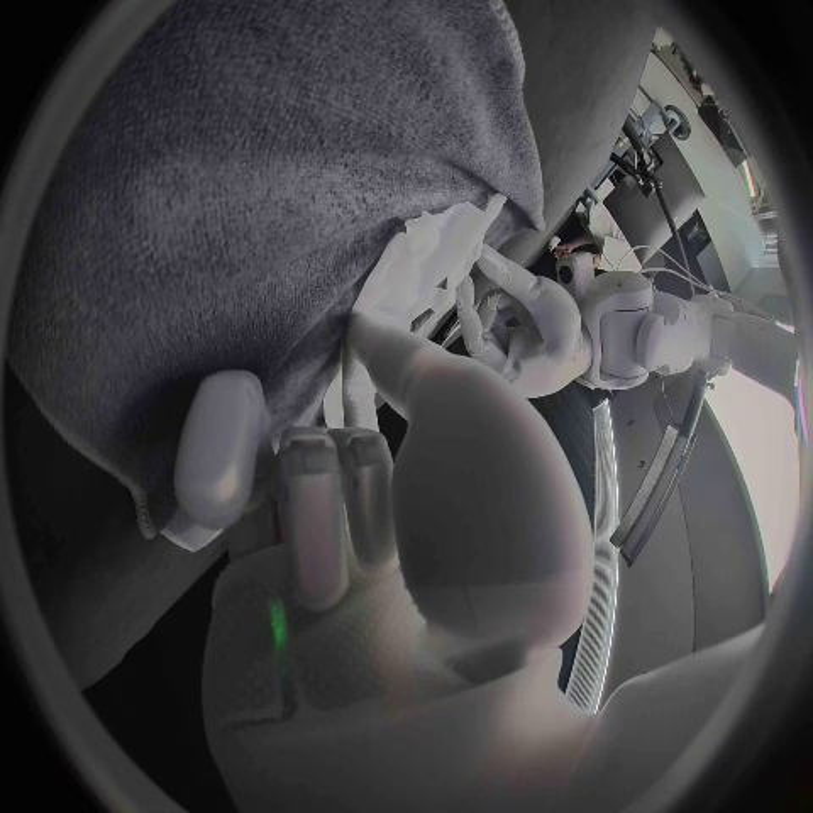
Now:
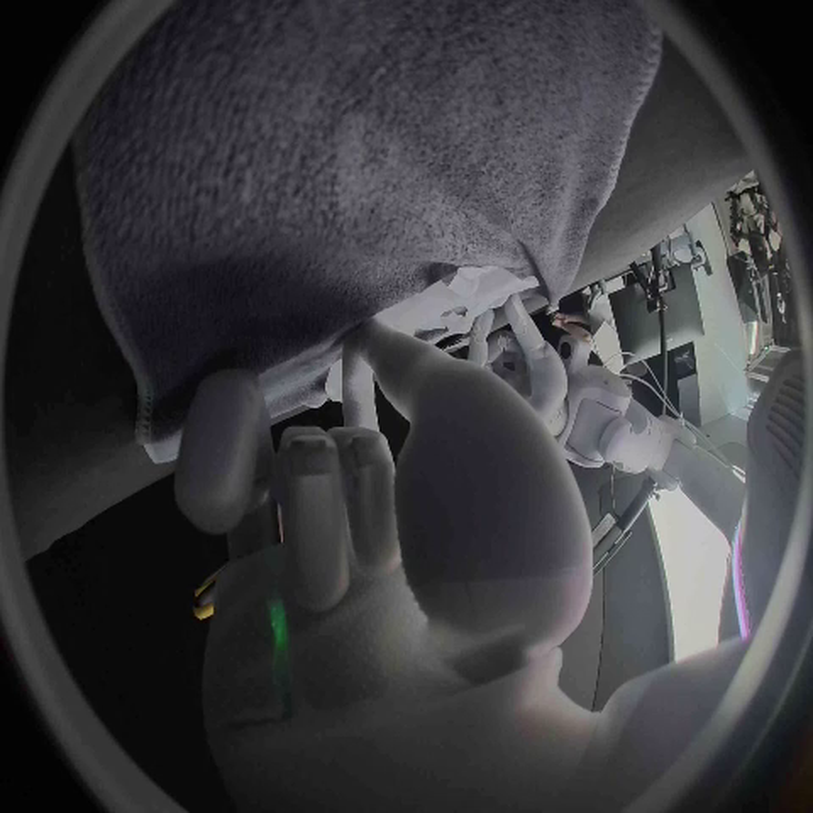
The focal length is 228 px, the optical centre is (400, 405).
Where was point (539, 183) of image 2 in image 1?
[407, 73]
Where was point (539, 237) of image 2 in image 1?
[453, 138]
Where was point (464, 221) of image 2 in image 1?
[346, 171]
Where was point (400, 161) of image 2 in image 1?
[207, 167]
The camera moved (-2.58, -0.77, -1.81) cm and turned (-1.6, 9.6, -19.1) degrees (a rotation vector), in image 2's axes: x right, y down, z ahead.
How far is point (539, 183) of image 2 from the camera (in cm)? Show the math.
Same point in image 1: (407, 73)
Lens distortion: too large to triangulate
Depth by eye ~ 5.1 cm
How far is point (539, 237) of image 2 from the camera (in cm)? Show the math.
Same point in image 1: (453, 138)
Lens distortion: too large to triangulate
Depth by eye ~ 7.3 cm
